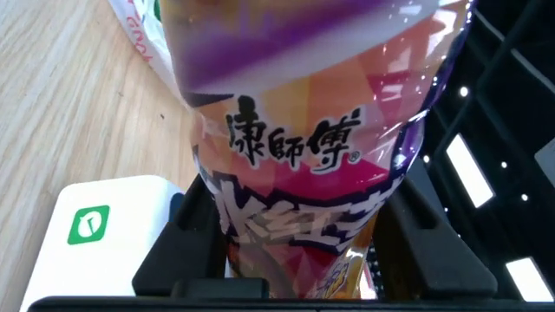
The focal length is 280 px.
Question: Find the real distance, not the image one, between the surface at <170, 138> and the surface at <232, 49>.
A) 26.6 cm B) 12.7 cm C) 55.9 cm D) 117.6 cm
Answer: A) 26.6 cm

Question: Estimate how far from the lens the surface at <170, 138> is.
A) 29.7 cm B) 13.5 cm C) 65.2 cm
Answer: A) 29.7 cm

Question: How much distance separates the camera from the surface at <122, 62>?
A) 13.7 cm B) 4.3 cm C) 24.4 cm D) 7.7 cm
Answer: C) 24.4 cm

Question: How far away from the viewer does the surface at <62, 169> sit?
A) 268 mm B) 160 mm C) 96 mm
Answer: B) 160 mm

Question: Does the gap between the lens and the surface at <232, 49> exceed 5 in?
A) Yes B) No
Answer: B) No

